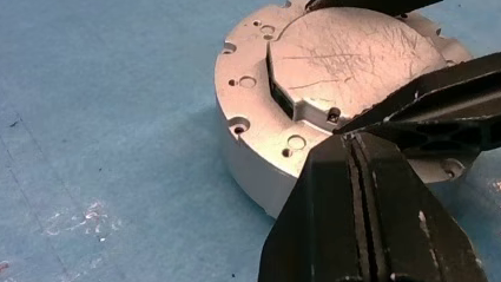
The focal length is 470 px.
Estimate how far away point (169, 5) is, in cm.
24.8
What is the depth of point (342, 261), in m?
0.062
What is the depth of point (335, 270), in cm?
6.1
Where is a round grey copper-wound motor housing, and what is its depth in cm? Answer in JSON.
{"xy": [297, 72], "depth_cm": 14.2}
